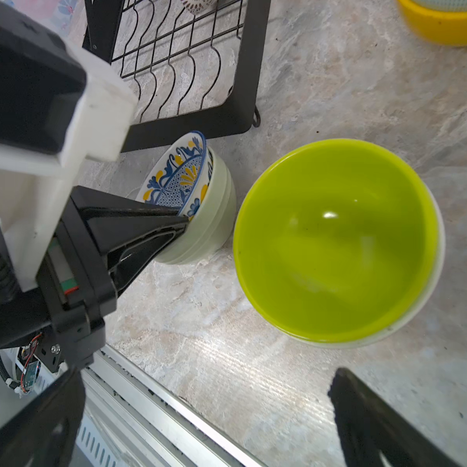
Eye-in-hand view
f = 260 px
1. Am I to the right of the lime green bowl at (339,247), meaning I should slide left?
no
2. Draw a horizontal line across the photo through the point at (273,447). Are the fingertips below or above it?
above
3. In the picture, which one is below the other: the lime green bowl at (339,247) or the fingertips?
the fingertips
